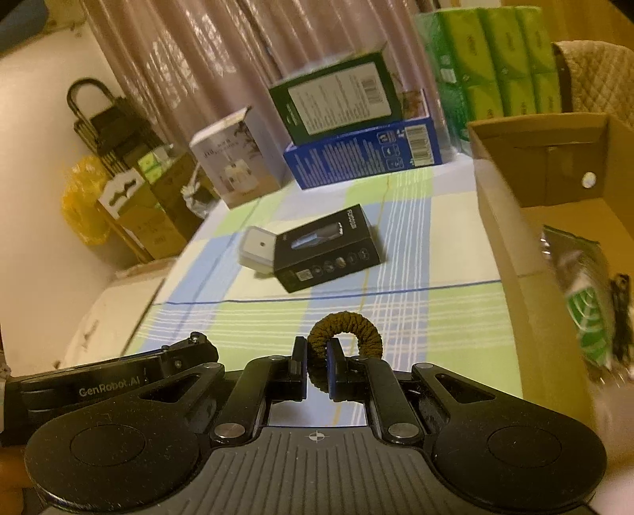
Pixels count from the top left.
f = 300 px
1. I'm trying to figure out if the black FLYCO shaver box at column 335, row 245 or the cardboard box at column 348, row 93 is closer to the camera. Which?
black FLYCO shaver box
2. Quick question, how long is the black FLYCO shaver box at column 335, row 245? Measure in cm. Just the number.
13
